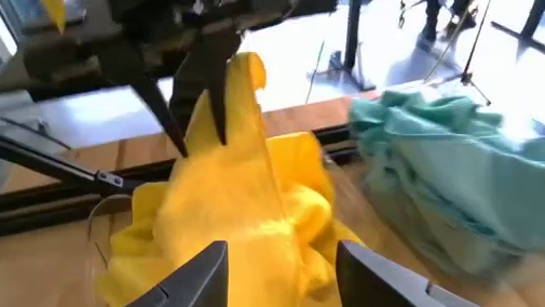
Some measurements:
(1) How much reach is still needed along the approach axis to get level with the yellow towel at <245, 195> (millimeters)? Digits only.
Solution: 154
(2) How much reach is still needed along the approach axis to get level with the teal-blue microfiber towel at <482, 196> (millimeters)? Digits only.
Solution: 191
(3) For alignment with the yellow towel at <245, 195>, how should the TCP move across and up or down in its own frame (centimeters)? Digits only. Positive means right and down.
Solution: (-1.7, 3.8)
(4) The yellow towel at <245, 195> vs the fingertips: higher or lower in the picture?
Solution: higher
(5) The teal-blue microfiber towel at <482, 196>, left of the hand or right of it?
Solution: right
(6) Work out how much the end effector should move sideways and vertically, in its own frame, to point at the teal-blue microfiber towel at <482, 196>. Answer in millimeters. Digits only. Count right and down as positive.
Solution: (191, 53)
